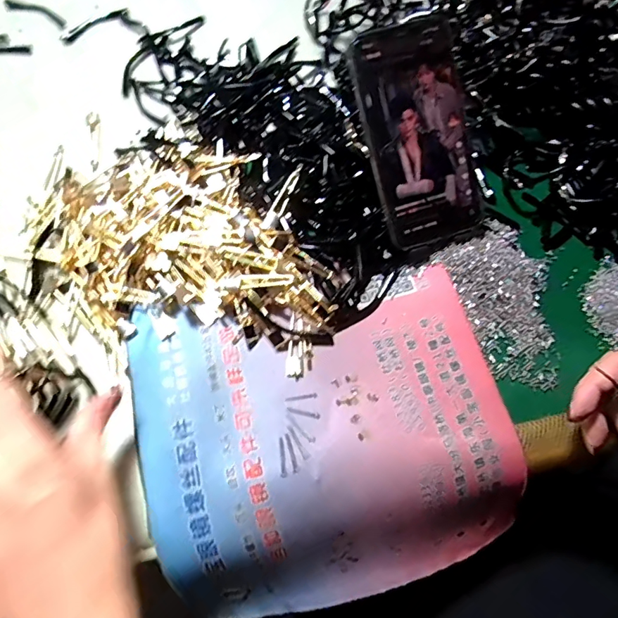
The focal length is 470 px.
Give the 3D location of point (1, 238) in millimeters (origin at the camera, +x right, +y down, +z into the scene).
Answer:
(-253, -58, 381)

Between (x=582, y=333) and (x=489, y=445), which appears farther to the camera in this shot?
(x=582, y=333)

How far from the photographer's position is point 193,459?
0.322 m

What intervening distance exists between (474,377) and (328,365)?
0.352 ft

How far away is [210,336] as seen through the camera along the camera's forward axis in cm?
35.6

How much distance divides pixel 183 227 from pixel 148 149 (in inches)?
4.09

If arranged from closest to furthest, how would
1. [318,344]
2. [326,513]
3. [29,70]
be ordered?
[326,513], [318,344], [29,70]

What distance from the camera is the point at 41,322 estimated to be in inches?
13.86

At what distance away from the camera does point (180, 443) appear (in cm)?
32.5

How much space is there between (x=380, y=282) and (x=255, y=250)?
0.102 metres

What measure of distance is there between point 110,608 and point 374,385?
205 mm

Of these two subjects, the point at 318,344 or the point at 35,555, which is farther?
the point at 318,344

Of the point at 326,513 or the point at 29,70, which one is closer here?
the point at 326,513

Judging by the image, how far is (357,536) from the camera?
1.089 feet

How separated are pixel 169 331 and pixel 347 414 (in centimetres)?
14.7

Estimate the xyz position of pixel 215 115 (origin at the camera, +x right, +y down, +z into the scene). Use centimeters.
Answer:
(-8.6, -17.8, 42.2)

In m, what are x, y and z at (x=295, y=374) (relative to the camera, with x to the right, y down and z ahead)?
(-0.010, 0.048, 0.344)

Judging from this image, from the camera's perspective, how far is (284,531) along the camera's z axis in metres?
0.318

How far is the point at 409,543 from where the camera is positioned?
34.8 centimetres

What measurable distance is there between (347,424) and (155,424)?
134 mm

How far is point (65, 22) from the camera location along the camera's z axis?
0.468 metres

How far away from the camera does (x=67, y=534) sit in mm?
223

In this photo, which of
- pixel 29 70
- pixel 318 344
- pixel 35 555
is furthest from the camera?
pixel 29 70
